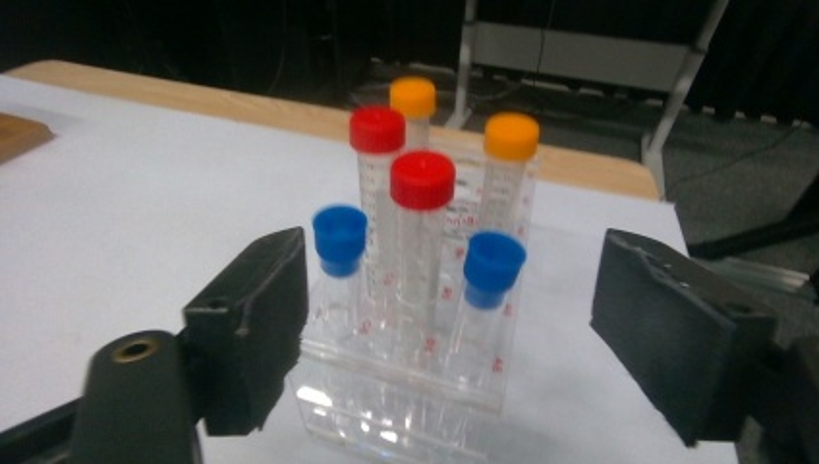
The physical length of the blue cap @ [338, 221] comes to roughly 21mm.
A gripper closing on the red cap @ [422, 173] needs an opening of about 20mm.
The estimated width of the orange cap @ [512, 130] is 20mm.
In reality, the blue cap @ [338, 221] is 14mm wide.
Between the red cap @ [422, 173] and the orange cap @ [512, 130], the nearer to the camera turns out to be the red cap.
